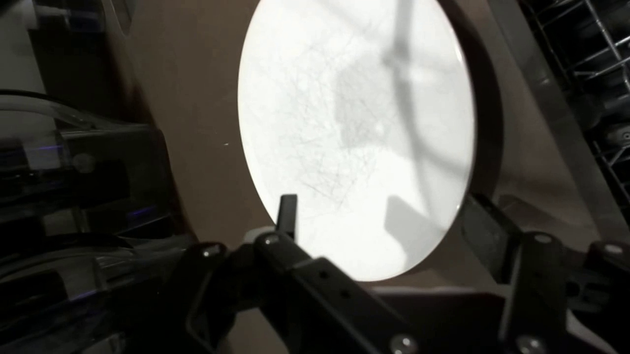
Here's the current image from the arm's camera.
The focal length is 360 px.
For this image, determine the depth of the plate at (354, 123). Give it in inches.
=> Estimated at 9.1in.
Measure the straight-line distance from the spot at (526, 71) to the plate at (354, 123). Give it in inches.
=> Looks like 3.9in.
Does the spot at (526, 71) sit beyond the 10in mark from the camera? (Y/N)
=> N
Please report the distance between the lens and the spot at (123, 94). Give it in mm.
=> 638mm or so.
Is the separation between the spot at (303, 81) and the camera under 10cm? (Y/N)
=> N
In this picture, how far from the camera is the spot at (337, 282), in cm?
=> Roughly 9.1cm.
